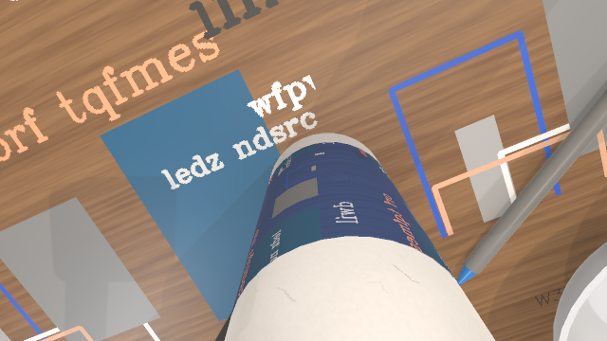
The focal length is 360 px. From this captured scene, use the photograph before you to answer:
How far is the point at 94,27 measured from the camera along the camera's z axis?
129 millimetres

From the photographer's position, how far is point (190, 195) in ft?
0.491

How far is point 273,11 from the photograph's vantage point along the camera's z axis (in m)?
0.127

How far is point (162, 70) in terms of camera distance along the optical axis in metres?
0.133

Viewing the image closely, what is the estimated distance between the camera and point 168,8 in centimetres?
12.7

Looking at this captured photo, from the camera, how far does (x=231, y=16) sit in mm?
127

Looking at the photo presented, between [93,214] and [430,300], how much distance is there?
0.149 meters

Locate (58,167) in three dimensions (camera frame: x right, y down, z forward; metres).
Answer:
(-0.100, -0.001, 0.146)

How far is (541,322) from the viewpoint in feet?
0.555

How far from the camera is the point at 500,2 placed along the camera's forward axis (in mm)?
125

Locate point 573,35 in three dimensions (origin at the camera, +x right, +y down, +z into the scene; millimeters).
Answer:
(97, -49, 129)
